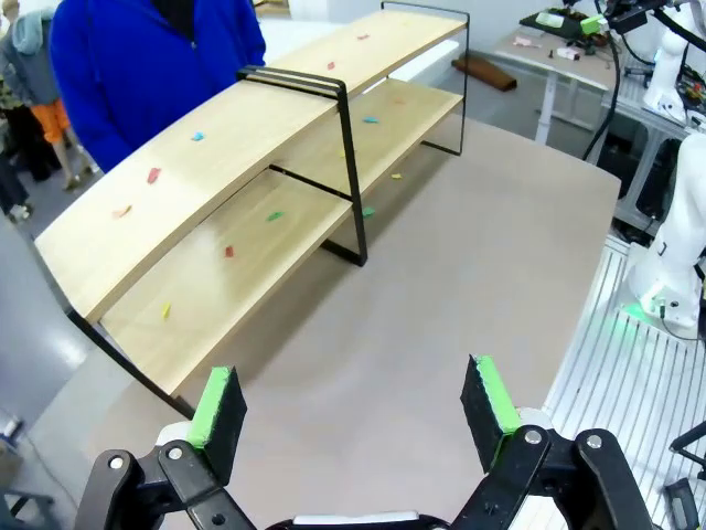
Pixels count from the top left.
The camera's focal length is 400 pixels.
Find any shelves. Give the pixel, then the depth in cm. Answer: (x=244, y=126), 47.4 cm
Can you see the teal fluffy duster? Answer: No.
